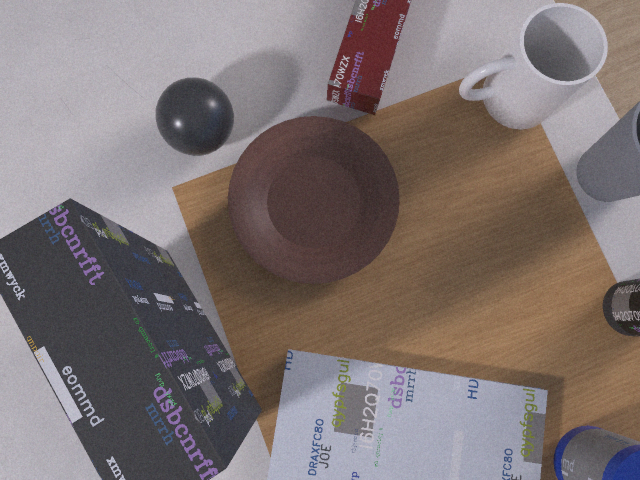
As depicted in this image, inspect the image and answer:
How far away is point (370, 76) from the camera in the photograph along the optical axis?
482 mm

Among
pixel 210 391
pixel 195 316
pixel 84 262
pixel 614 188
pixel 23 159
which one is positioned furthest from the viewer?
pixel 23 159

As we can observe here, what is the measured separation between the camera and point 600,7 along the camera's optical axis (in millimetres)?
1528

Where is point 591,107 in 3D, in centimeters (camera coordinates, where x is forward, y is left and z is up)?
(52.0, -25.7, 12.6)

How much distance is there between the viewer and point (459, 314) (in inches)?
19.16

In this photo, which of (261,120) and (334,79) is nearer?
(334,79)

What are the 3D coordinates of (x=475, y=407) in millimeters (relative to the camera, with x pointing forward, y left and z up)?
(459, -130, -140)

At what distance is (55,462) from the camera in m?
0.46

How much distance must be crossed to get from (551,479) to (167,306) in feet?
1.16

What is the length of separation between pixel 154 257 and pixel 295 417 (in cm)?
17.5

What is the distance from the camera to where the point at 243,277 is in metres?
0.49

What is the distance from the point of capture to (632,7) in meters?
1.53

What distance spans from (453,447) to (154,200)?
1.104 ft

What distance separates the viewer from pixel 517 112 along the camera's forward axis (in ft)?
1.59

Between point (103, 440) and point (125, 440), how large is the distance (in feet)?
0.04

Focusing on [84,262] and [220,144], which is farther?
[220,144]

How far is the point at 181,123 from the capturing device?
44.7 centimetres

